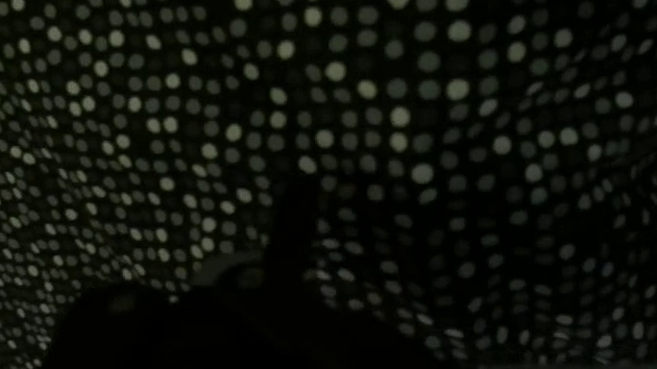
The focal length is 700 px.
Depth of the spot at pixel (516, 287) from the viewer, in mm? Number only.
166
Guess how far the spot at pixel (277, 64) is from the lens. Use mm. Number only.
159
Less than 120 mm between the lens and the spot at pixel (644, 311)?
no
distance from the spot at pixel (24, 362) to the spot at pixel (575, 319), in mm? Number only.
212
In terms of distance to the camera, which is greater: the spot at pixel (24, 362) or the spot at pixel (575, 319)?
spot at pixel (24, 362)
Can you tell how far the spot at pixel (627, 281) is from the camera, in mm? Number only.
169
